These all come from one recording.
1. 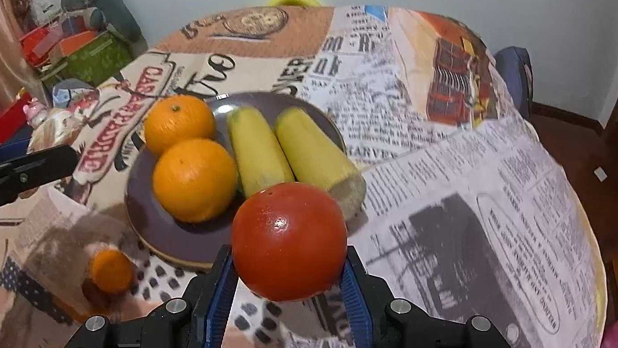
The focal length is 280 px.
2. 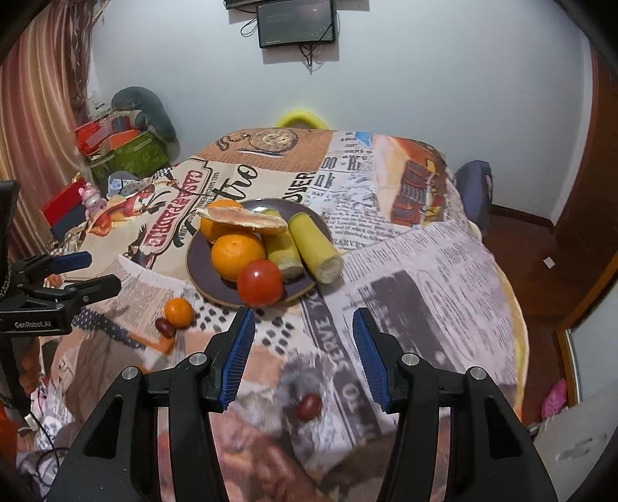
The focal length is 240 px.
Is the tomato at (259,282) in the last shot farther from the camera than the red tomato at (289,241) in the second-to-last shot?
Yes

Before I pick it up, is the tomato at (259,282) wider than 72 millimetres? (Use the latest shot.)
No

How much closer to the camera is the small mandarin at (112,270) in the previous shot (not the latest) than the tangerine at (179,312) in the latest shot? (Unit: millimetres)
67 millimetres

